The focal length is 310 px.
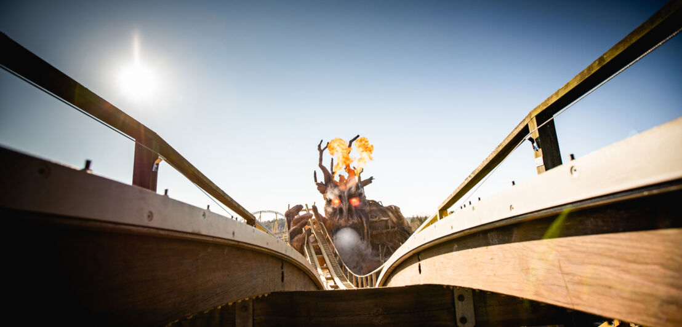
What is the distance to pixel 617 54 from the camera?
1653 mm

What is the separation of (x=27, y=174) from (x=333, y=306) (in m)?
2.84

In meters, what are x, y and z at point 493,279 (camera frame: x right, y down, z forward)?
(0.96, 0.73, 1.93)

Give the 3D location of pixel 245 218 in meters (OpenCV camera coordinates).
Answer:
(-1.13, 0.65, 3.64)

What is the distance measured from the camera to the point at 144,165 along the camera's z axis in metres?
2.12

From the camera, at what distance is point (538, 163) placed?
2.21 meters

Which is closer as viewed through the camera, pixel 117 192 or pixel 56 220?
pixel 56 220

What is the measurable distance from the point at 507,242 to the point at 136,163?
2.42m

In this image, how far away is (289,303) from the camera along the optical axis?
314cm

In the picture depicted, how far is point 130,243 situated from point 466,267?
7.07ft

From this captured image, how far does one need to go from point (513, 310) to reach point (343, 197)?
22.3m

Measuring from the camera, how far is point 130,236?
1149mm

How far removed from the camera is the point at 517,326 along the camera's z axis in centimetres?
290

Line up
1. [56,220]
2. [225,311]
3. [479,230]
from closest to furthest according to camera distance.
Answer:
[56,220]
[479,230]
[225,311]

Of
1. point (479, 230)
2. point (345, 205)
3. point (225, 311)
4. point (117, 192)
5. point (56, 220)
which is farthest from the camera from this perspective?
point (345, 205)

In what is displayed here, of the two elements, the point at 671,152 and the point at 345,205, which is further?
the point at 345,205

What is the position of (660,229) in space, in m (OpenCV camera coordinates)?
(0.98, 0.20, 0.95)

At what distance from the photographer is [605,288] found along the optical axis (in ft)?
3.73

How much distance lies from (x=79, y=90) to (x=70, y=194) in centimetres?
113

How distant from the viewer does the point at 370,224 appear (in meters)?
25.5

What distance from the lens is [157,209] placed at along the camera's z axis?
122 cm

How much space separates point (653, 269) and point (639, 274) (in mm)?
52
